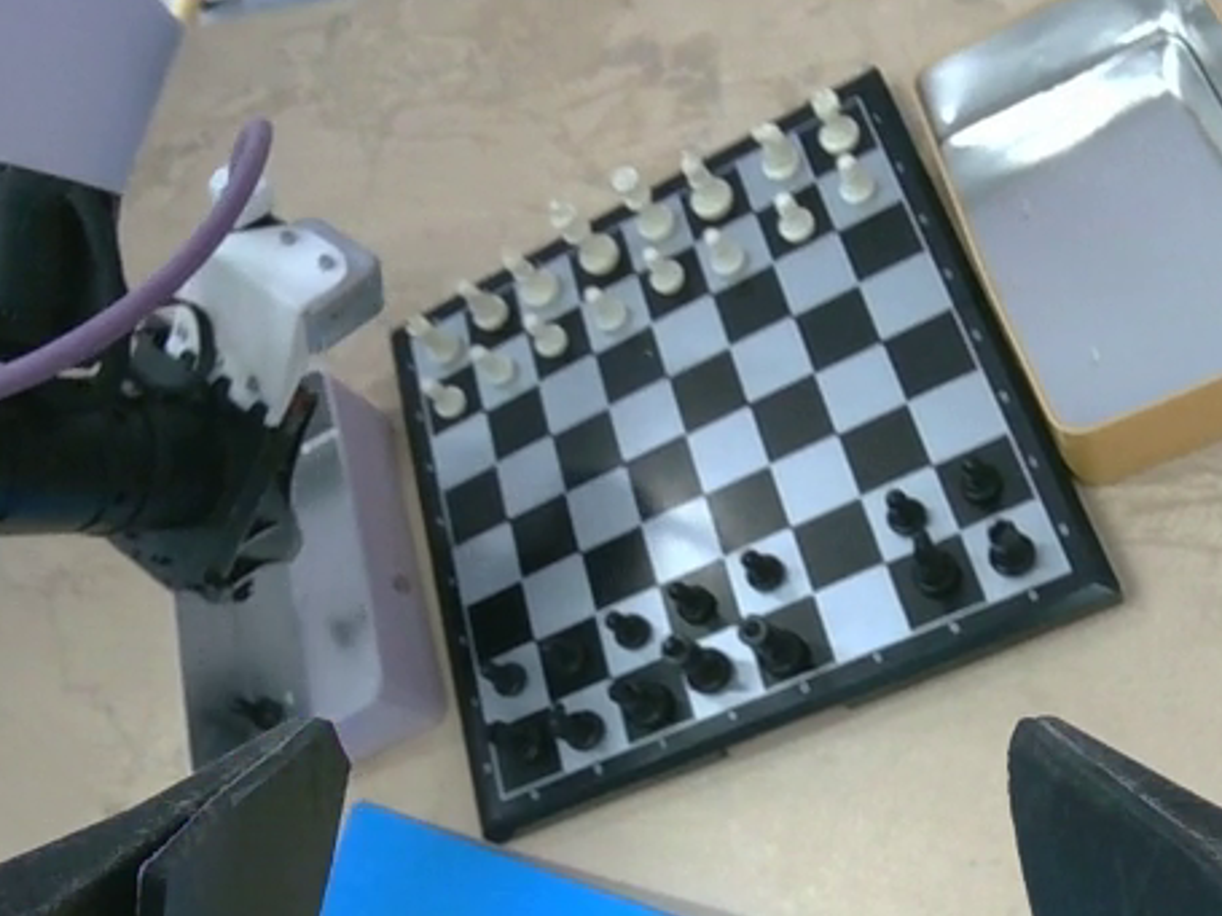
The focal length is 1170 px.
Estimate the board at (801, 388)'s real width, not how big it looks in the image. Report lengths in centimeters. 27.6 centimeters
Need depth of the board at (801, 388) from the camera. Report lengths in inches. 19.9 inches
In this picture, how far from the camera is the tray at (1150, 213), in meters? 0.479 meters
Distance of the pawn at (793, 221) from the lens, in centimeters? 52.5 centimeters
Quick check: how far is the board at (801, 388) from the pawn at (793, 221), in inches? 3.2 inches
